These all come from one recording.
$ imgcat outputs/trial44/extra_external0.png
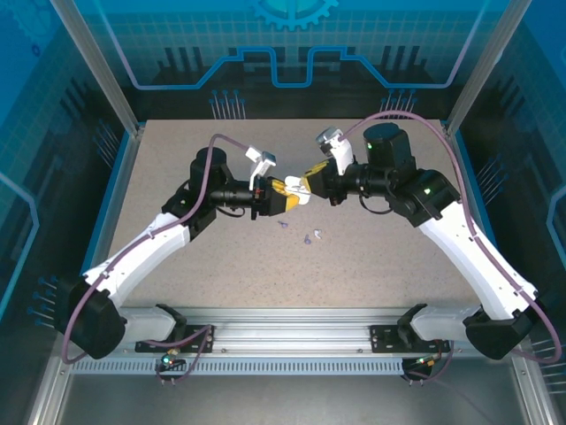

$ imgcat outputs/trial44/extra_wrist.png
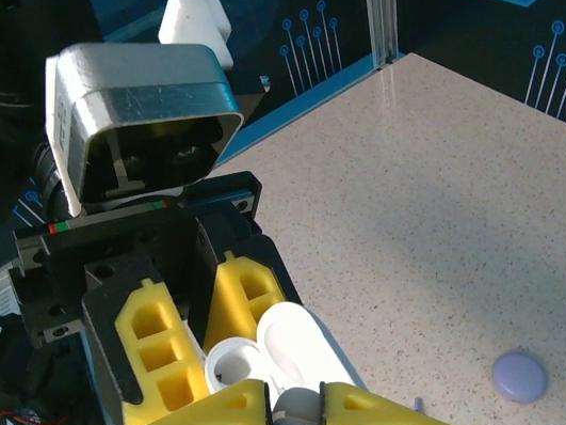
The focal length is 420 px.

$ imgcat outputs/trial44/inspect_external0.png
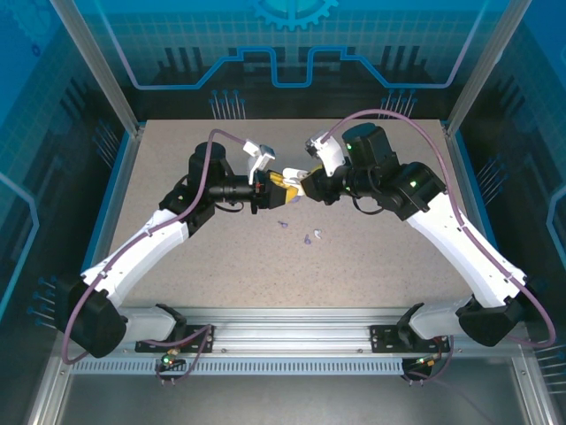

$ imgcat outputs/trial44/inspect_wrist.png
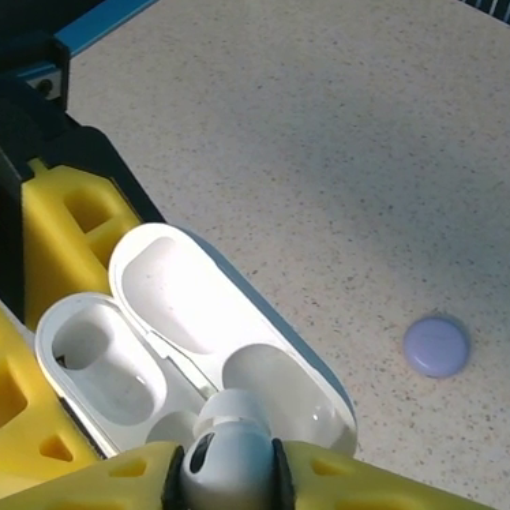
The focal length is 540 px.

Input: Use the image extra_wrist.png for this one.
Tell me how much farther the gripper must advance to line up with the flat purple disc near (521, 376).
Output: 9.5 in.
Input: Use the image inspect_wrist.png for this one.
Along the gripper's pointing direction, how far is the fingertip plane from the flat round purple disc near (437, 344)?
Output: Estimated 11.0 in.
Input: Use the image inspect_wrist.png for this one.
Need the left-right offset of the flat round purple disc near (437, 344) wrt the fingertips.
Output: Around 6.6 in to the right.
